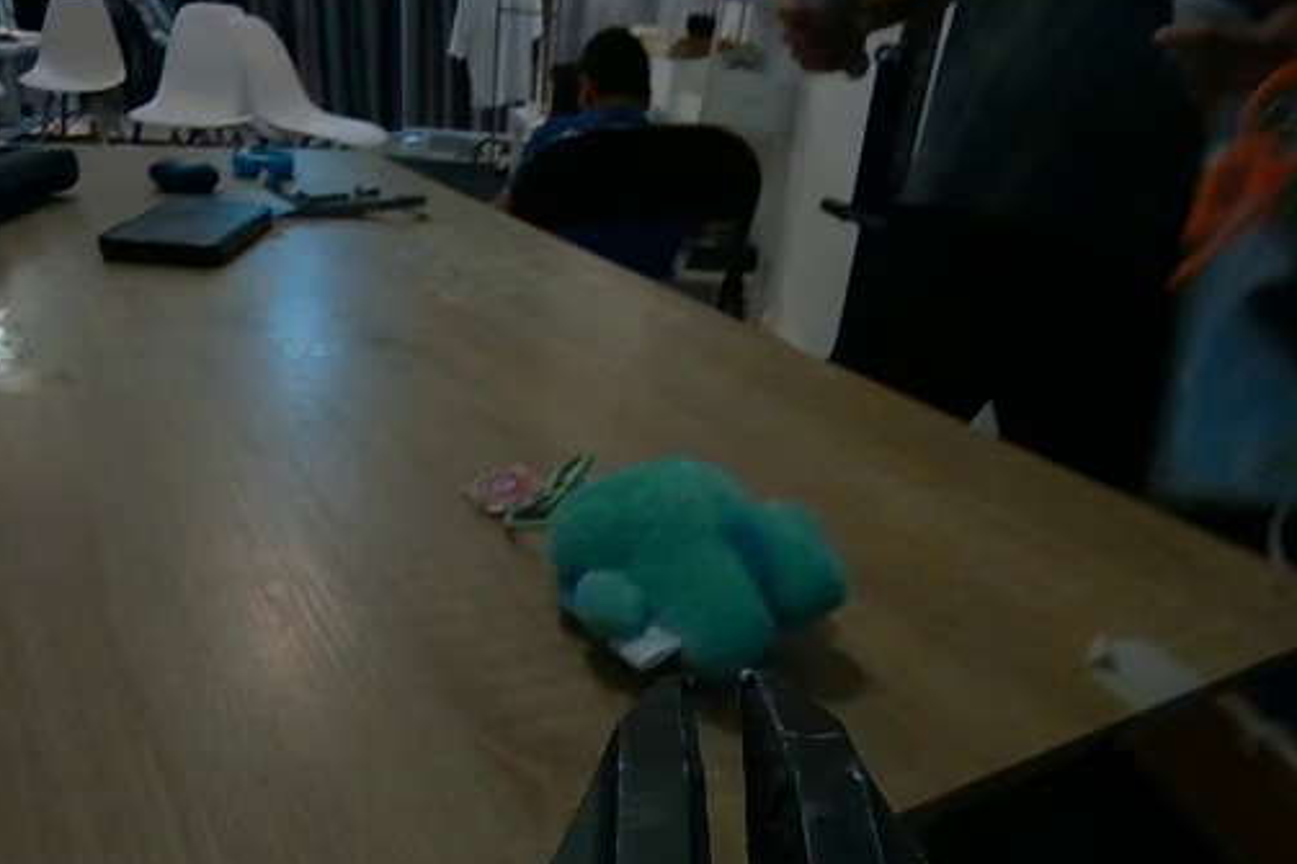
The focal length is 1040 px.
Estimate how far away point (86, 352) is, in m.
0.522
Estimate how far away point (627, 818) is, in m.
0.082
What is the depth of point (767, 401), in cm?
57.7
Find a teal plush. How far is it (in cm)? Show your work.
Position in the image: (689, 558)
Edges: (551, 520), (836, 610)
Size in the image = sqrt((836 - 551)**2 + (610 - 520)**2) = 299 px
Real size ~ 9.9 cm
Depth = focal length * real size / size in the image = 1040 * 9.9 / 299 = 34.4 cm
